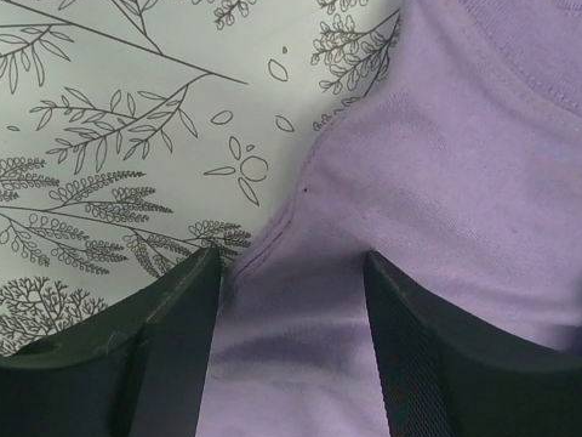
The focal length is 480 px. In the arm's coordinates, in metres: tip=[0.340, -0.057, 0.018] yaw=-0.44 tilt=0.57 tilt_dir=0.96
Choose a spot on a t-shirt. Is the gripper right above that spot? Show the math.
T-shirt: pixel (513, 169)
Going straight down, the gripper lands at: (287, 260)
Offset right in the image: about 0.068 m
Offset up in the image: about 0.030 m
Image right, in the arm's axes = (cos(yaw), sin(yaw)) = (cos(-0.44), sin(-0.44)) = (0.905, -0.426)
Image up, in the arm's axes = (-sin(yaw), cos(yaw)) = (0.426, 0.905)
Move = offset right * image right + offset up * image up = 0.068 * (0.905, -0.426) + 0.030 * (0.426, 0.905) = (0.074, -0.002) m
Target = tip + move = (0.340, -0.057) + (0.074, -0.002) = (0.414, -0.059) m
Distance to move = sqrt(0.074^2 + (-0.002)^2) = 0.074 m
Lined up (within 0.02 m)? 0.074 >= 0.02, so no
